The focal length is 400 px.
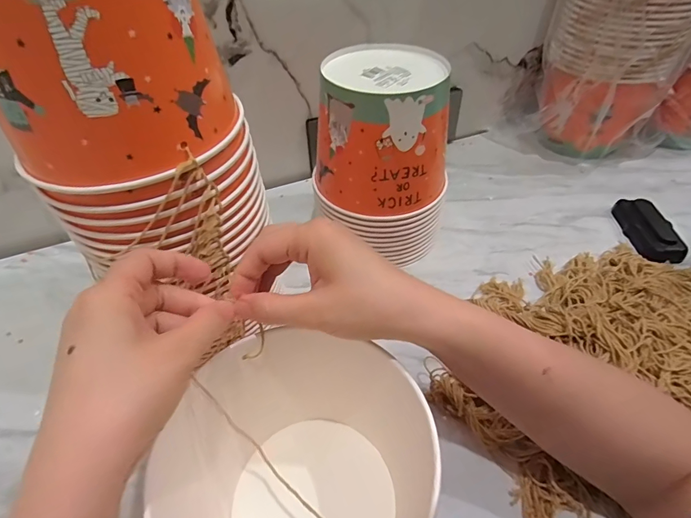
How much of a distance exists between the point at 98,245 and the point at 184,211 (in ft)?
0.242

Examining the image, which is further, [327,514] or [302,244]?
[327,514]

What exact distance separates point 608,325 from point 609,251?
0.566 ft

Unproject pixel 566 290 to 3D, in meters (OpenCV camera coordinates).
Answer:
(0.249, 0.036, 0.454)

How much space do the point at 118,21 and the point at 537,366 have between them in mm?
313

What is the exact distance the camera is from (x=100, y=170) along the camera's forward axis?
25.1 centimetres

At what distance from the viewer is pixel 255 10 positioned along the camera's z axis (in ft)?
1.545

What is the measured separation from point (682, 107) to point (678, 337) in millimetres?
458

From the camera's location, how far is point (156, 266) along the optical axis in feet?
0.824

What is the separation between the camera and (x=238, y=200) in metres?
0.326

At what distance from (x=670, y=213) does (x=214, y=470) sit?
632mm

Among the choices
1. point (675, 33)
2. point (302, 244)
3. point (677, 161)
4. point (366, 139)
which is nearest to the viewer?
point (302, 244)

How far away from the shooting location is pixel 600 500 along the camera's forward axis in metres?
0.323

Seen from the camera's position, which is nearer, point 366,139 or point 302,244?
point 302,244

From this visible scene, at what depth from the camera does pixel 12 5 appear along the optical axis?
194 millimetres

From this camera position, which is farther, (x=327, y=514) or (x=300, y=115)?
(x=300, y=115)

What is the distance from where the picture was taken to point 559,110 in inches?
24.15

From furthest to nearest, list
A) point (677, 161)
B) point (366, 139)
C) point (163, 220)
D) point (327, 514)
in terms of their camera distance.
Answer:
point (677, 161), point (366, 139), point (327, 514), point (163, 220)

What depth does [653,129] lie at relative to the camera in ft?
2.085

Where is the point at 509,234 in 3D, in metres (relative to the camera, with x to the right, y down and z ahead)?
(0.221, -0.033, 0.543)

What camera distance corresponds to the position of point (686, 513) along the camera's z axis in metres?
0.261

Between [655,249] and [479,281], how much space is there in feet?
0.734

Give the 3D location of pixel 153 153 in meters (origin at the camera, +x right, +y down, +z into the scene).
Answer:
(-0.122, -0.067, 0.256)
